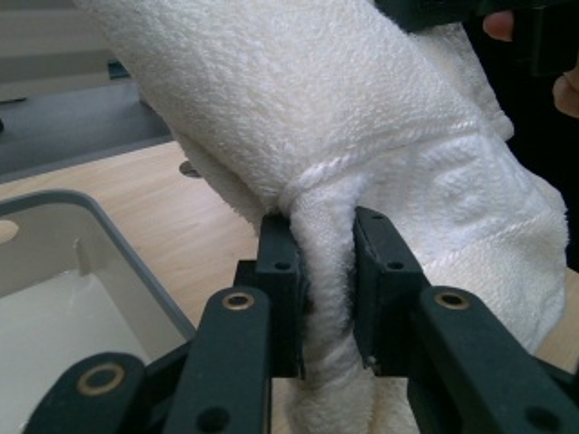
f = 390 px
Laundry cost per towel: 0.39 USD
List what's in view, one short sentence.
There's a white towel, black gripper parts, a white bin with a grey rim, a light wood tabletop and part of someone's fingers.
Range to the towel located at (370, 147)?
About 4.0 inches
in the picture how much farther away the point at (208, 73) is than the point at (532, 393)
About 2.2 inches
From the point at (256, 67), how far is the towel located at (370, 147)?
About 1.4 inches
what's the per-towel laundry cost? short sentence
The laundry cost is 0.39 USD per towel.
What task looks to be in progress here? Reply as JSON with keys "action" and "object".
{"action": "holding up and handling, possibly to fold", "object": "white towel"}
i need the depth for the point at (256, 67)
About 3.6 inches
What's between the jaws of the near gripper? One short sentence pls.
A white towel is between the gripper's black jaws.
